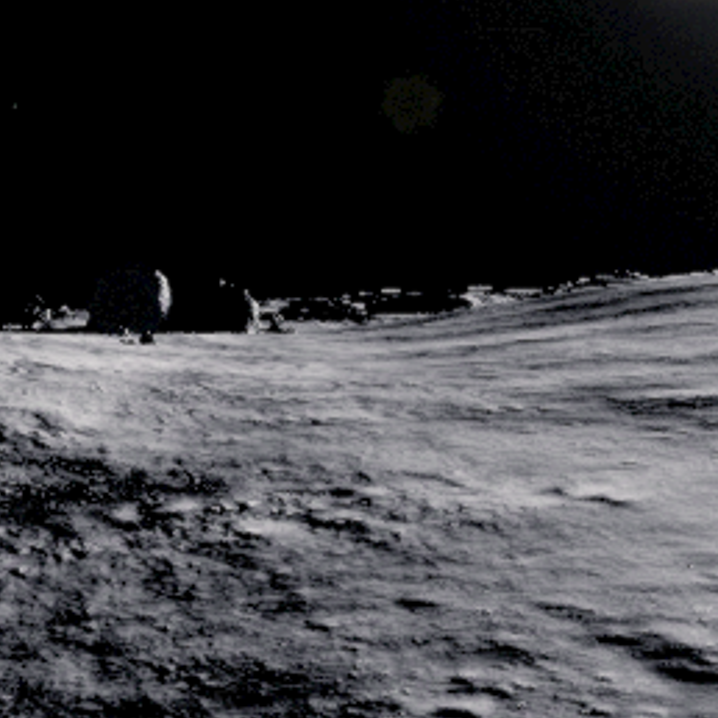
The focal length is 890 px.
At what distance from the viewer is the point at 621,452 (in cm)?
2269

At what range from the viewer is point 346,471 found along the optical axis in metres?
23.3

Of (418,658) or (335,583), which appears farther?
(335,583)

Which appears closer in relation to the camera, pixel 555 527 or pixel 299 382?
pixel 555 527

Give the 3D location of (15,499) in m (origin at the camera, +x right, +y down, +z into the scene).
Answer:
(-9.05, 3.55, 23.71)

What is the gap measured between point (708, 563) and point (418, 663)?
484 centimetres

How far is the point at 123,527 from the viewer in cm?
1999

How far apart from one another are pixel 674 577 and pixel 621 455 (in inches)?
374

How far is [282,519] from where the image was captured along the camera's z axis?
19.2 metres

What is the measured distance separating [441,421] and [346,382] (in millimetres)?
15492

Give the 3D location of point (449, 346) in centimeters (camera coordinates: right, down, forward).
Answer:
(691, -138, 7262)

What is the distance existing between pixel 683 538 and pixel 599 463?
6700mm

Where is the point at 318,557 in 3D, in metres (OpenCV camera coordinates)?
(-0.77, 3.28, 16.22)

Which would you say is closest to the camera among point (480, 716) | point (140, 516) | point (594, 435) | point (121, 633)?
point (480, 716)

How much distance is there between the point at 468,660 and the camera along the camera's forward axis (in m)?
11.1

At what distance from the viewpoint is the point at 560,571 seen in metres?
14.0

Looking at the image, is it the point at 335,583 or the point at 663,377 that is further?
the point at 663,377

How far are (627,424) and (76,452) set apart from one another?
16830 millimetres

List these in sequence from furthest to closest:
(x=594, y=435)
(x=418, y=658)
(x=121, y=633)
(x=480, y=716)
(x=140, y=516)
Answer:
(x=594, y=435) > (x=140, y=516) > (x=121, y=633) > (x=418, y=658) > (x=480, y=716)

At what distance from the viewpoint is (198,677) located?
459 inches

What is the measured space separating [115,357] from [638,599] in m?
54.3

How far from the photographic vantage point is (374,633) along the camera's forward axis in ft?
40.4

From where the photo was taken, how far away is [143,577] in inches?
642
